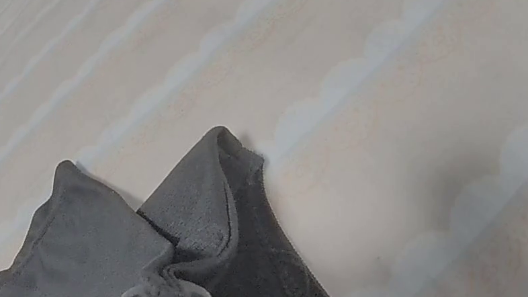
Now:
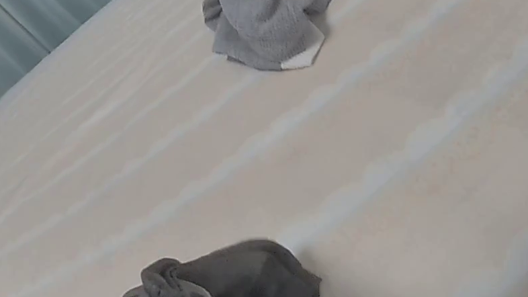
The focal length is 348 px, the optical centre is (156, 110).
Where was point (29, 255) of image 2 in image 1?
out of view
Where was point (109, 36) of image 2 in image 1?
out of view
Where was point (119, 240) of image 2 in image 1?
[4, 149]
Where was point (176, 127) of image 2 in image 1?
[48, 41]
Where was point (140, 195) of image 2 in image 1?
[19, 106]
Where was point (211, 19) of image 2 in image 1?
out of view
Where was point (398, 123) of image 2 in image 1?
out of view
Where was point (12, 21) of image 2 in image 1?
out of view
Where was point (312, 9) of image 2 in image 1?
out of view
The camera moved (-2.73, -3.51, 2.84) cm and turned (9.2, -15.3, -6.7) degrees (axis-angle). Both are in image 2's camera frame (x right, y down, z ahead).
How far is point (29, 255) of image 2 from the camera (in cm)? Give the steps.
Match in image 1: out of view, so can't triangulate
Estimated depth: about 34.2 cm
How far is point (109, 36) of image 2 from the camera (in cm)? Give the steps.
Match in image 1: out of view, so can't triangulate
Estimated depth: about 77.4 cm
